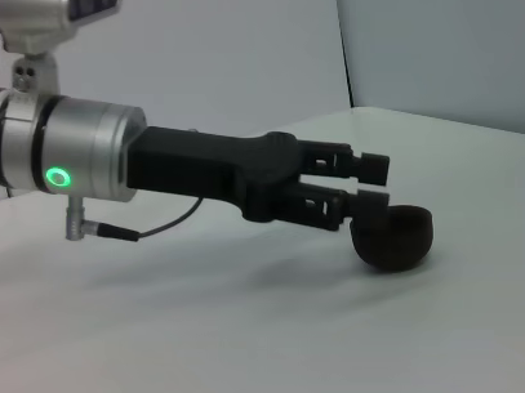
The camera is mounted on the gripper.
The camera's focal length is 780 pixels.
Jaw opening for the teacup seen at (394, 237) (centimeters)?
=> 4.8 cm
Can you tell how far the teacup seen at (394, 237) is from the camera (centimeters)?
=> 46.4 cm
